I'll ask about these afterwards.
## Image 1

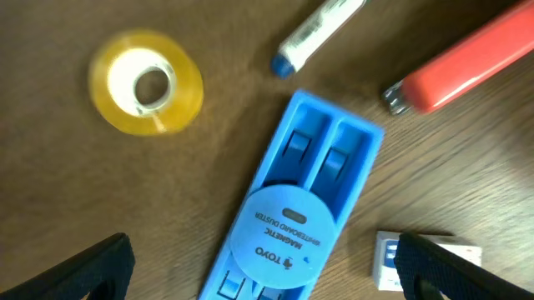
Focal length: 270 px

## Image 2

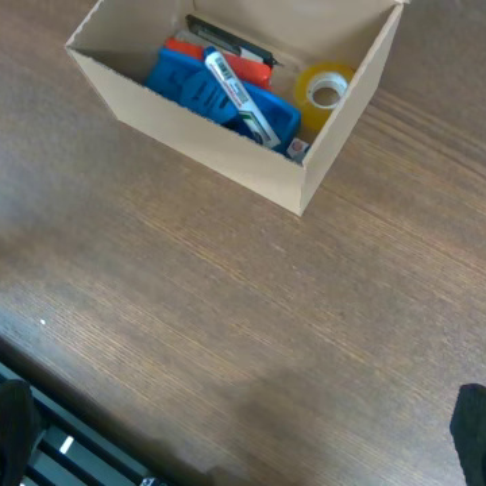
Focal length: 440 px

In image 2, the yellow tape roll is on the right.
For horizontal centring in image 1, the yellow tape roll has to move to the right.
